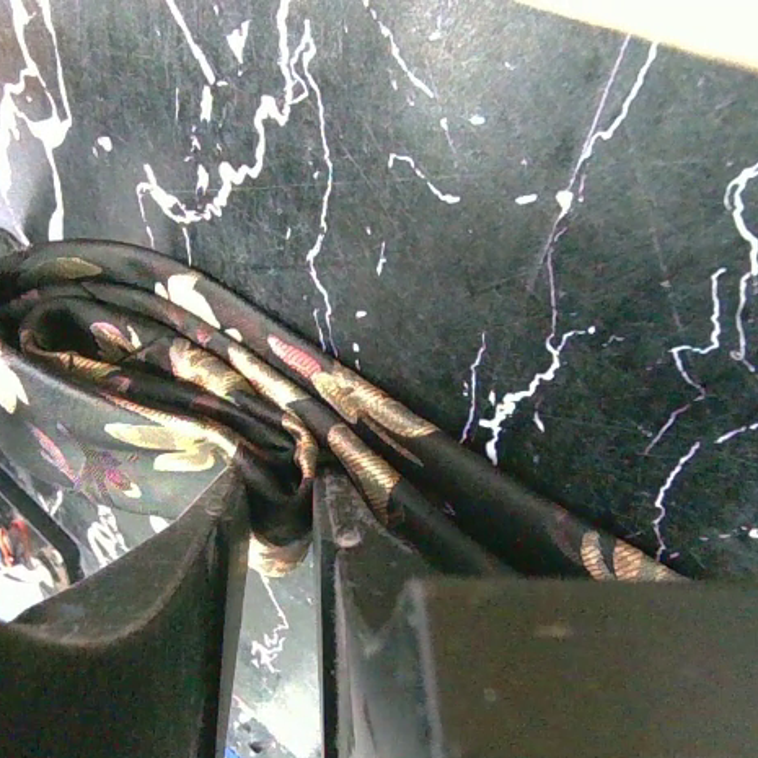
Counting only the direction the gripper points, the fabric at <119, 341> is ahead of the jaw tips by 1.1 in.
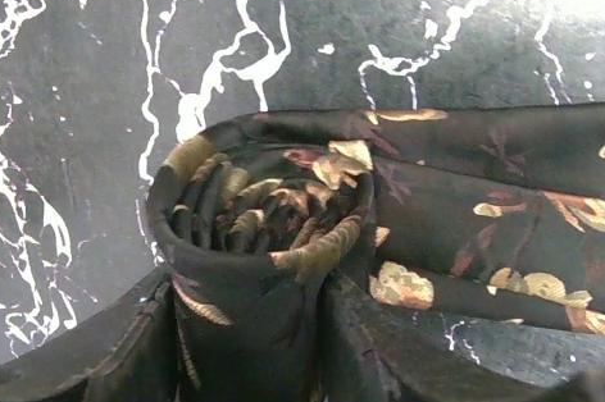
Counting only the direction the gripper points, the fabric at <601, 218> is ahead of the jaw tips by 0.6 in.
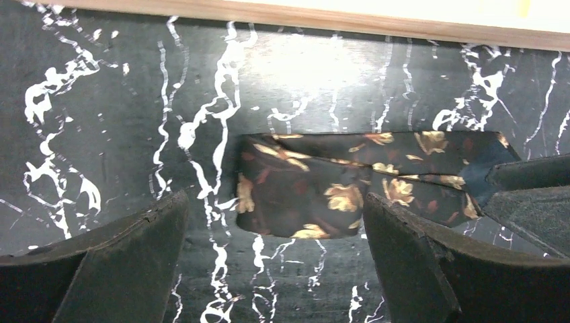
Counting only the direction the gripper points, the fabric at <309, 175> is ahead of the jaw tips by 1.4 in.
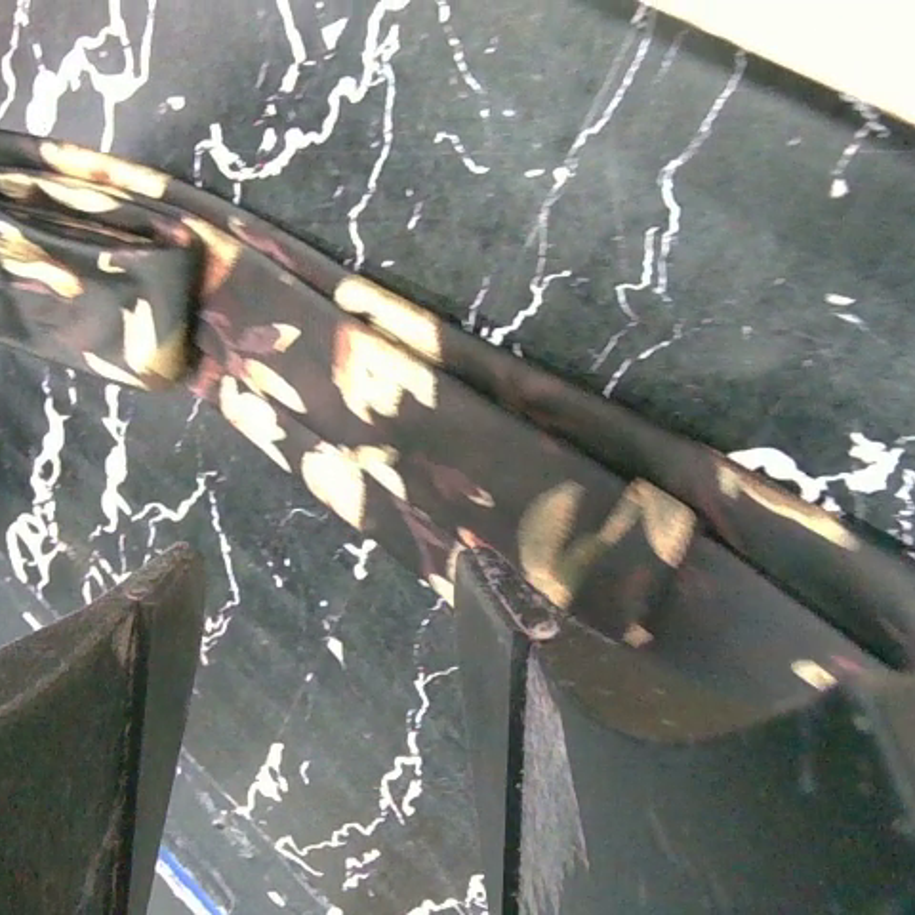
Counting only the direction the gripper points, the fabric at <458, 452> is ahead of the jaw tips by 1.4 in.
